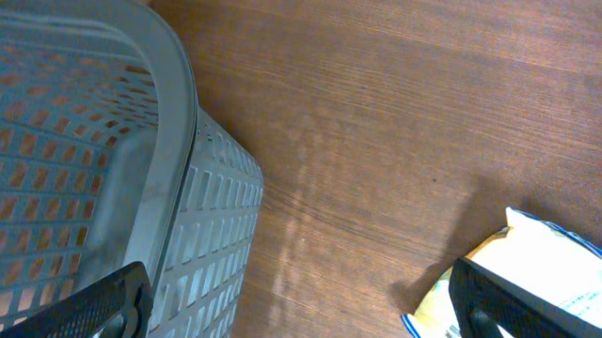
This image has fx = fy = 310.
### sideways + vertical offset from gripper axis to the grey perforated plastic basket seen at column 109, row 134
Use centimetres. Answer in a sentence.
The in-plane displacement from the gripper axis to the grey perforated plastic basket seen at column 109, row 134 amounts to 26.7cm left and 6.9cm down.

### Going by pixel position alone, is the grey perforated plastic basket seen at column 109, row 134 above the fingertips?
Yes.

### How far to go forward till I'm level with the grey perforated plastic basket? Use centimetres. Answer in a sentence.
The grey perforated plastic basket lies ahead of the gripper tips, along the gripper axis, by 32.7cm.

